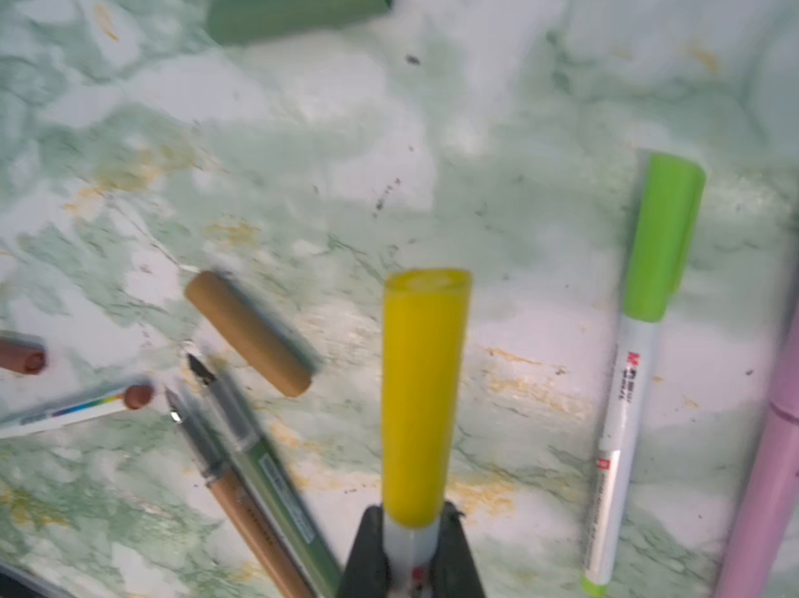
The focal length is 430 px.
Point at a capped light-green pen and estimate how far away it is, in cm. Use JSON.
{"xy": [643, 342], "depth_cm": 12.0}
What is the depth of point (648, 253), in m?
0.115
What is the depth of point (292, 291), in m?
0.161
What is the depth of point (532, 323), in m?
0.138
